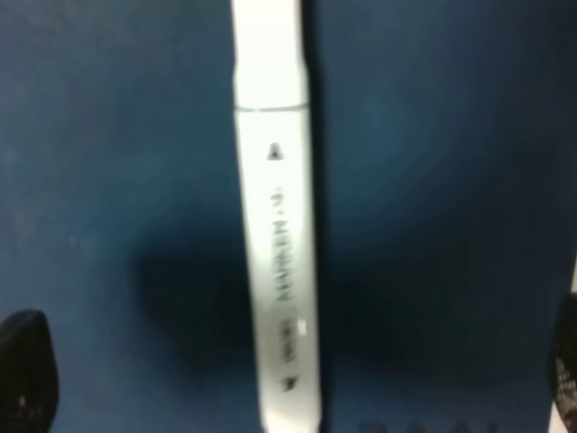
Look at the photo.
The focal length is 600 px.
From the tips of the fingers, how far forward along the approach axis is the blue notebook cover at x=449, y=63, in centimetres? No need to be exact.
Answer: 4
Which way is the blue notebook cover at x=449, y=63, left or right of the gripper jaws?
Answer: right
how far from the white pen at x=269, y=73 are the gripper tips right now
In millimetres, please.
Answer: 57
